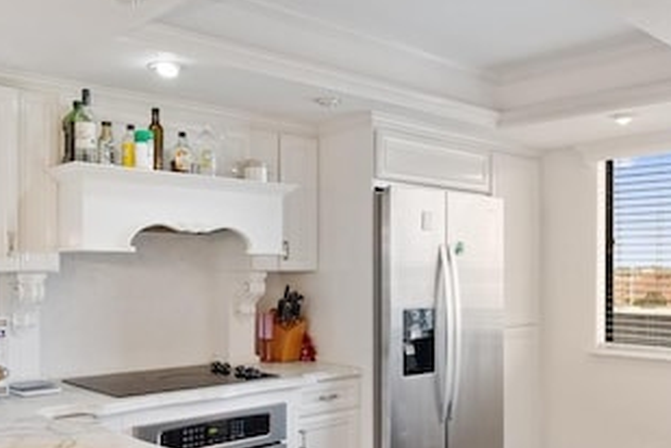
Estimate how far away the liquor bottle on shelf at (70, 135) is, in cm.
286.0
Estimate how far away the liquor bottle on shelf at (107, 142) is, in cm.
289.1
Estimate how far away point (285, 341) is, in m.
3.668
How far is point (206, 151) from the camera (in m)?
3.303
